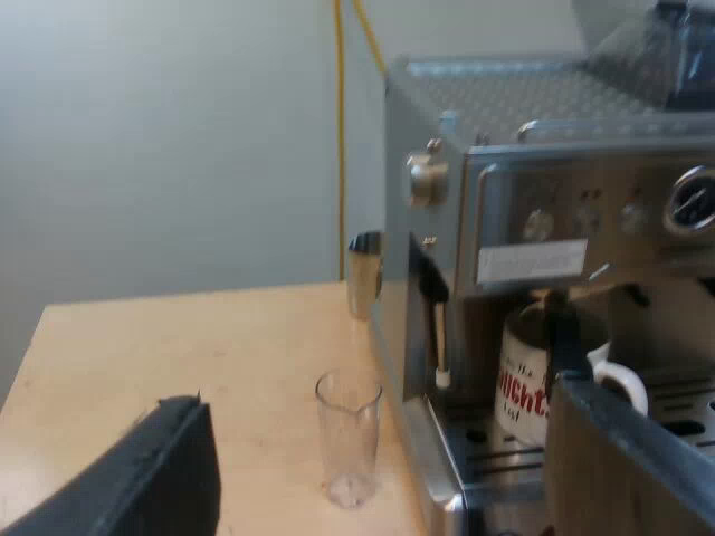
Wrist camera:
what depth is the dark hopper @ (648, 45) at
18.8 in
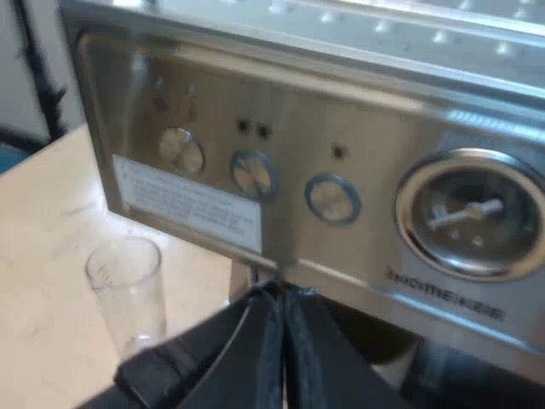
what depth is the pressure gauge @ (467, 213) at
6.3 in
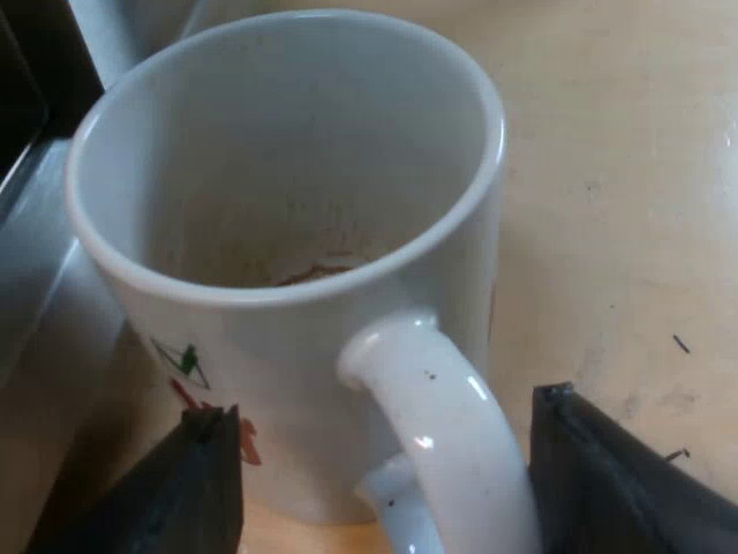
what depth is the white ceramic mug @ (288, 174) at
7.3 in
